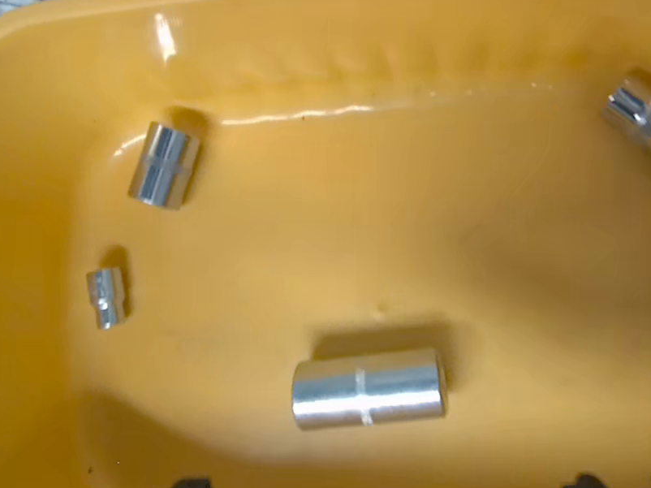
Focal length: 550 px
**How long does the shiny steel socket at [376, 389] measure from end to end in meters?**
roughly 0.047 metres

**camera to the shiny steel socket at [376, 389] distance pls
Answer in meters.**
roughly 0.167 metres

